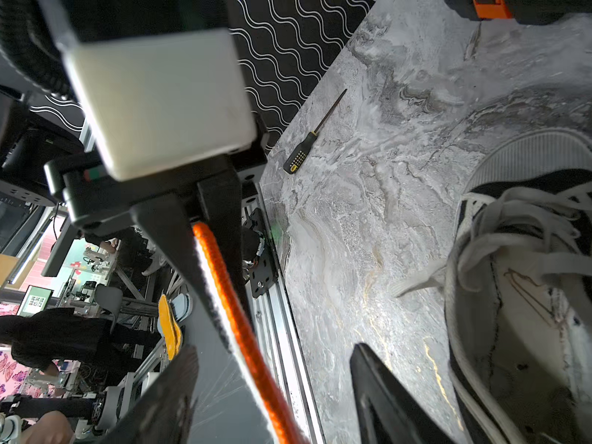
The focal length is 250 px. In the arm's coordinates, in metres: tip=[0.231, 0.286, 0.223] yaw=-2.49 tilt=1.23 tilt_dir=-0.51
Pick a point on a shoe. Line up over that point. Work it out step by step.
Shoe: pixel (522, 347)
Spot straight below the gripper: (277, 359)
Error right in the picture: about 0.049 m
Error up in the picture: about 0.017 m
Picture right, in the arm's axes = (cos(yaw), sin(yaw)) = (cos(-2.49), sin(-2.49)) = (-0.795, -0.606)
Picture up, in the arm's axes = (-sin(yaw), cos(yaw)) = (0.606, -0.795)
Move = error right * picture right + error up * picture up = 0.049 * (-0.795, -0.606) + 0.017 * (0.606, -0.795) = (-0.029, -0.043) m
Target = tip + move = (0.231, 0.286) + (-0.029, -0.043) = (0.202, 0.243) m
Length of the move = sqrt((-0.029)^2 + (-0.043)^2) = 0.052 m
Lined up before moving (within 0.02 m)? 0.052 >= 0.02, so no
